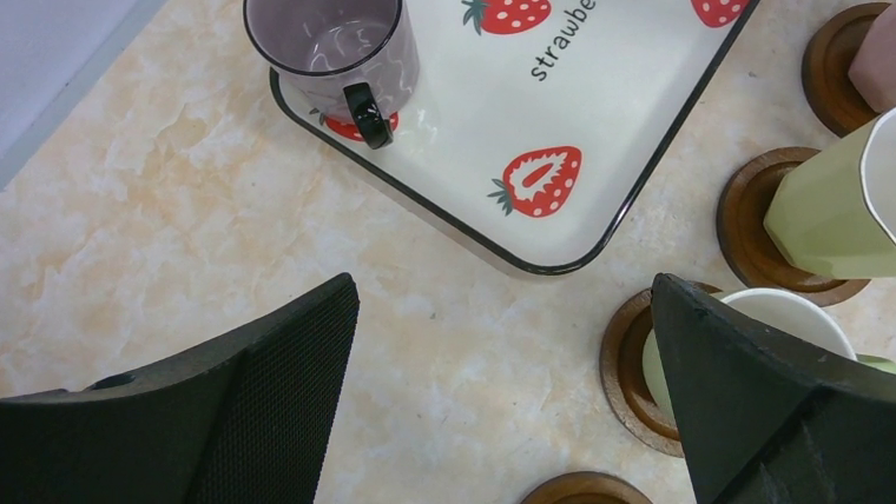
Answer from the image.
Input: Would the strawberry-print tray at pixel (x=577, y=30) remain out ahead of the end effector after it moves 110 mm forward? Write 1 for yes and 0 for no.
Output: 1
Input: Distance of the coaster at pixel (x=840, y=108) from the lens in mm?
Output: 353
Input: Is the coaster at pixel (x=840, y=108) right of the gripper or left of it?
Output: right
